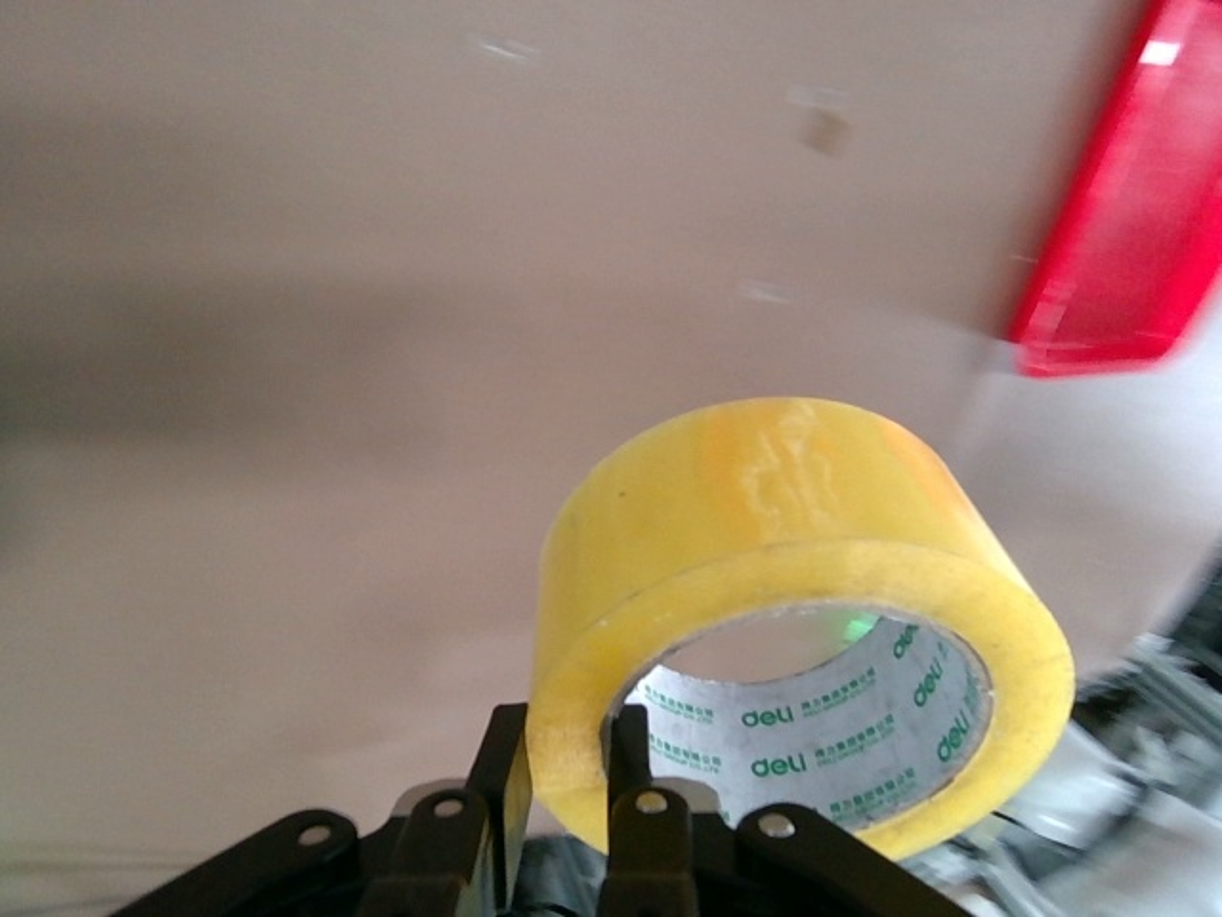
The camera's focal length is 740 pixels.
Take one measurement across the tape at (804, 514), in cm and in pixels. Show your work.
Real span ≈ 9.9 cm
Edge pixels: (540, 620), (1061, 633)
Span in pixels = sqrt((1061 - 540)^2 + (633 - 620)^2) = 521 px
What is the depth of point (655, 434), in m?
0.159
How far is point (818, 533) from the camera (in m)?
0.122
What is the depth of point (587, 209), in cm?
45.4
